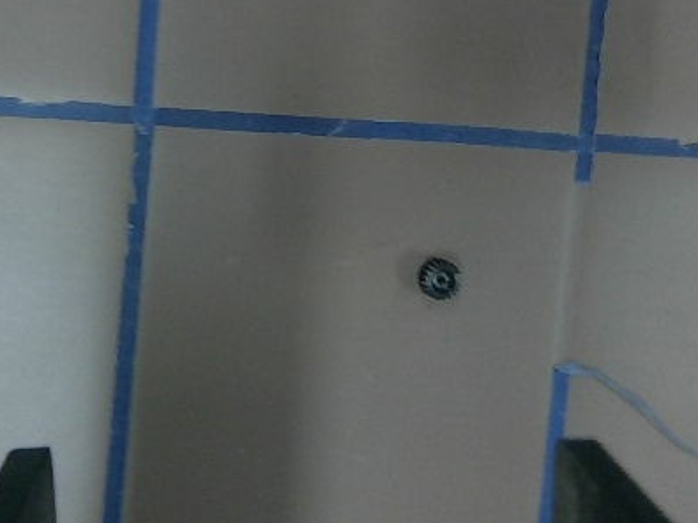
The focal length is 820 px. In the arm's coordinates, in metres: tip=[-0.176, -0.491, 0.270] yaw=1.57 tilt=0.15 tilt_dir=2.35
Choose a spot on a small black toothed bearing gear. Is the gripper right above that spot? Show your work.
Small black toothed bearing gear: pixel (439, 278)
Going straight down, the gripper lands at: (208, 273)
Error right in the picture: about 0.124 m
Error up in the picture: about -0.007 m
Picture right, in the arm's axes = (cos(yaw), sin(yaw)) = (cos(1.57), sin(1.57)) = (0.001, 1.000)
Picture up, in the arm's axes = (-sin(yaw), cos(yaw)) = (-1.000, 0.001)
Move = error right * picture right + error up * picture up = 0.124 * (0.001, 1.000) + (-0.007) * (-1.000, 0.001) = (0.007, 0.124) m
New position = tip + move = (-0.176, -0.491) + (0.007, 0.124) = (-0.169, -0.367) m
Length of the move = sqrt(0.007^2 + 0.124^2) = 0.124 m
Lined up (within 0.02 m)? 0.124 >= 0.02, so no
